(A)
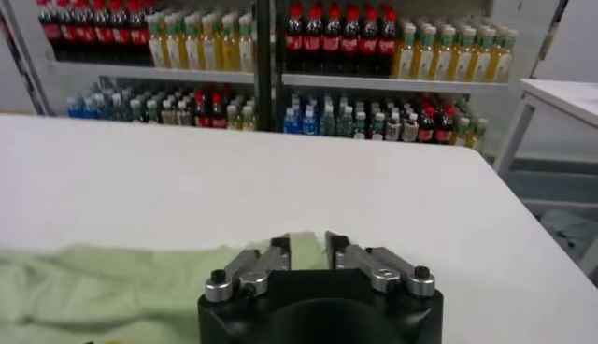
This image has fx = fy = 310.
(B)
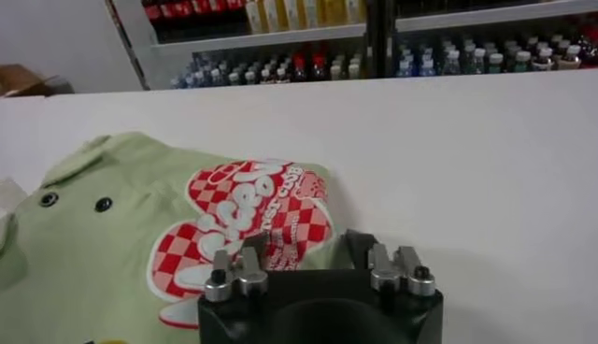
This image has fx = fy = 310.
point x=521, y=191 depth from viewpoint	241 millimeters
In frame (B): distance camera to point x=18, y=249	261 millimeters
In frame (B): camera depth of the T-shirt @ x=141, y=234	253 millimeters
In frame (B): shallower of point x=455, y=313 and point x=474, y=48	Point x=455, y=313
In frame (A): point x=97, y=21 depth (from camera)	1188 millimeters
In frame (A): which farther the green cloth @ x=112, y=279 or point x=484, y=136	Point x=484, y=136
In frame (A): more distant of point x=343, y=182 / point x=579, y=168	Point x=579, y=168
